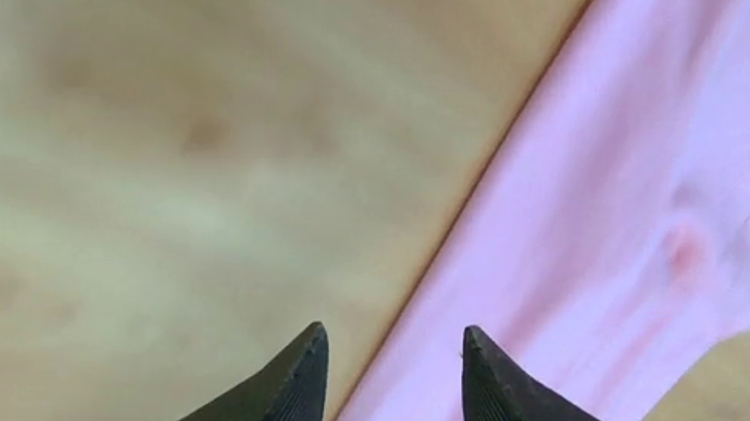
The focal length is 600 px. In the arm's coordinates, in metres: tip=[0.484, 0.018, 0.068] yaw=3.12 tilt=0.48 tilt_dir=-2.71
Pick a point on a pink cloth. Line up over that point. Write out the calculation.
Pink cloth: pixel (701, 128)
Spot straight below the gripper: (322, 229)
Gap right in the image ≈ 0.151 m
Gap up in the image ≈ 0.006 m
Image right, in the arm's axes = (cos(yaw), sin(yaw)) = (cos(3.12), sin(3.12)) = (-1.000, 0.022)
Image up, in the arm's axes = (-sin(yaw), cos(yaw)) = (-0.022, -1.000)
Move = gap right * image right + gap up * image up = 0.151 * (-1.000, 0.022) + 0.006 * (-0.022, -1.000) = (-0.151, -0.003) m
Goal = tip + move = (0.484, 0.018) + (-0.151, -0.003) = (0.333, 0.015) m
Distance to move = sqrt((-0.151)^2 + (-0.003)^2) = 0.151 m
Lined up to begin with (within 0.02 m)? 0.151 >= 0.02, so no
